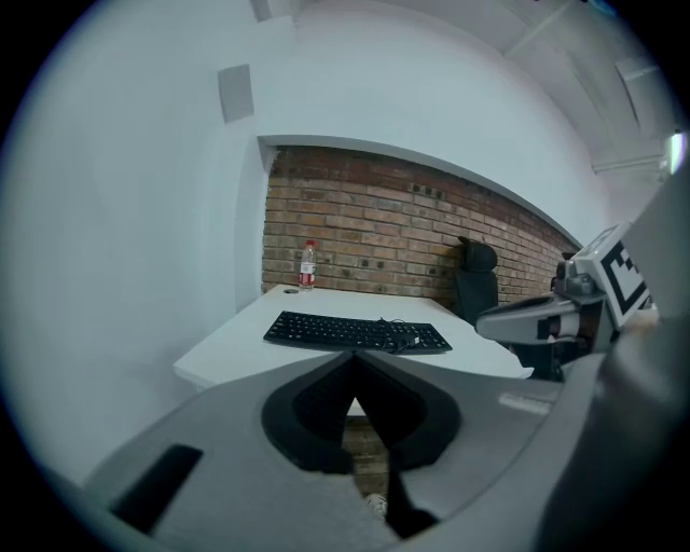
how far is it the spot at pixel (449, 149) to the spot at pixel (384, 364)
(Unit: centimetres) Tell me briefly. My estimate is 89.6 cm.
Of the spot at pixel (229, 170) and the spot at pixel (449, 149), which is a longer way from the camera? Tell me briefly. It's the spot at pixel (449, 149).
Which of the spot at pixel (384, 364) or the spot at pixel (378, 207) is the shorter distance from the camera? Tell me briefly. I'd say the spot at pixel (384, 364).
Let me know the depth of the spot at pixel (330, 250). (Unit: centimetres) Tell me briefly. Somewhere near 75.8 cm.
